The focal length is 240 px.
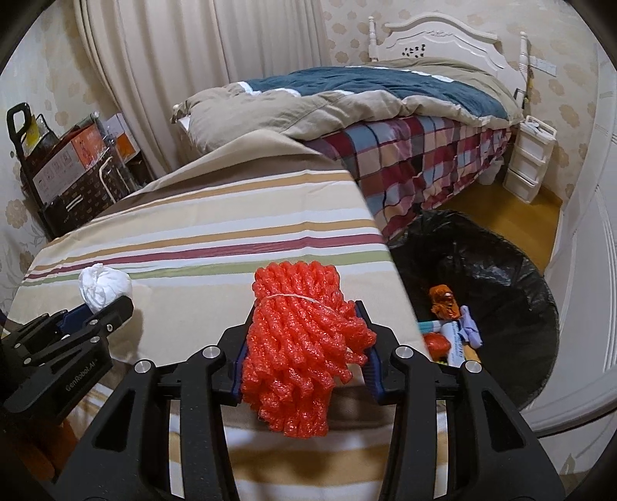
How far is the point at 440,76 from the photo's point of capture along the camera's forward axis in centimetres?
107.3

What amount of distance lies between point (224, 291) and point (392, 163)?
50.0cm

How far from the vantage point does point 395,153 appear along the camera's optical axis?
0.516 meters

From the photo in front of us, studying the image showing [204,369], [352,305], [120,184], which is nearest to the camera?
[204,369]

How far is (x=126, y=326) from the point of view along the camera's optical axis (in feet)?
0.524

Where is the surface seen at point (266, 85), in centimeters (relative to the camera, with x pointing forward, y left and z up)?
(84.9, 18.6, 71.0)

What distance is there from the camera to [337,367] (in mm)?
75

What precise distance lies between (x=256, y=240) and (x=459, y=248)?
284mm

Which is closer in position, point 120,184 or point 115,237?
point 115,237

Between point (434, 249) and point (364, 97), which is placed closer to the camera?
point (434, 249)

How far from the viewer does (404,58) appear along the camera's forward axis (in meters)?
1.403

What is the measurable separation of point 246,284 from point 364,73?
4.694 ft

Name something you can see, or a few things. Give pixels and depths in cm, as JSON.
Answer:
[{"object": "black-lined trash bin", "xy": [501, 270], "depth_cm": 26.3}]

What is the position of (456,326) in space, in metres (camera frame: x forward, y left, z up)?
(0.285, -0.215, -0.114)

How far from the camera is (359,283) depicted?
170 mm

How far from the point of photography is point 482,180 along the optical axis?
1.245 metres

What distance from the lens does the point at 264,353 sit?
74mm

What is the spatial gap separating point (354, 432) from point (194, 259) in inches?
7.66
